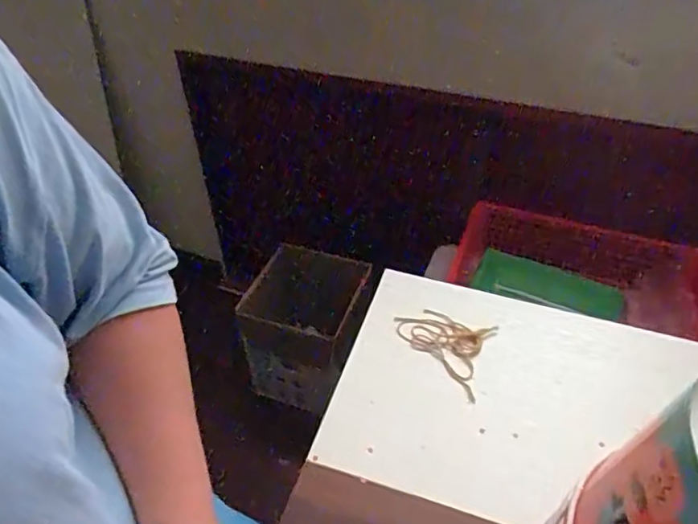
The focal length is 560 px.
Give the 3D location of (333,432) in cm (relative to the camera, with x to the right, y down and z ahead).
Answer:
(-1.6, 17.4, 56.8)

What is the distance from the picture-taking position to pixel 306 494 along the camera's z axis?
52.8cm

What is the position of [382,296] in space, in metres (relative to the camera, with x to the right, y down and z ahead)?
(0.041, 0.043, 0.694)

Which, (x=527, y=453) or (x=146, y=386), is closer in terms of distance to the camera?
(x=146, y=386)

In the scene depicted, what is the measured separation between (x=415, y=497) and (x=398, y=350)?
169mm

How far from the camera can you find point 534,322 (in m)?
0.682

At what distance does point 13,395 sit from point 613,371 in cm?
61.2

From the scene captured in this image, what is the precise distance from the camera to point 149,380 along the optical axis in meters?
0.353

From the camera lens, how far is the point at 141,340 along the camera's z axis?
35.9 centimetres

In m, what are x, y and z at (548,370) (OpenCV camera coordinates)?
(0.228, 0.124, 0.639)

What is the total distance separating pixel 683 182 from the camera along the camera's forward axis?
3.666ft

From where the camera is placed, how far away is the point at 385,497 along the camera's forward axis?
527 millimetres

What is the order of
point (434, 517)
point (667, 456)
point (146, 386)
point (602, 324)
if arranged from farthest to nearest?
1. point (602, 324)
2. point (434, 517)
3. point (146, 386)
4. point (667, 456)

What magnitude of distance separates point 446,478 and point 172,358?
30.8 cm

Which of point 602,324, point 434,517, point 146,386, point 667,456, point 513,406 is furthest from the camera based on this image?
point 602,324

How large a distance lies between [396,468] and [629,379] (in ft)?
0.956

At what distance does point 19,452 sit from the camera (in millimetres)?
206

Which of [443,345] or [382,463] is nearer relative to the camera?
[382,463]

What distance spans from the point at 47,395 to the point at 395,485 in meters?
0.383

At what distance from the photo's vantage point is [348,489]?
0.532 m

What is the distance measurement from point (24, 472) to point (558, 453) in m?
0.501

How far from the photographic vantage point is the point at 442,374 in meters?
0.623

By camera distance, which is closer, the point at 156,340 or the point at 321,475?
the point at 156,340
